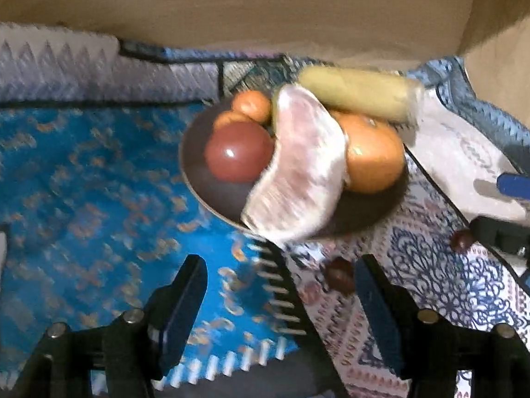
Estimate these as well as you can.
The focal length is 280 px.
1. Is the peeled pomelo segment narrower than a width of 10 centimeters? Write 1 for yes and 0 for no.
1
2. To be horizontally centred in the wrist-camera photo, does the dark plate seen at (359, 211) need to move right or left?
left
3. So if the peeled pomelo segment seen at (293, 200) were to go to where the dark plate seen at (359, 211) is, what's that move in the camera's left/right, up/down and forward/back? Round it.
5 centimeters right; 1 centimeter down; 4 centimeters forward
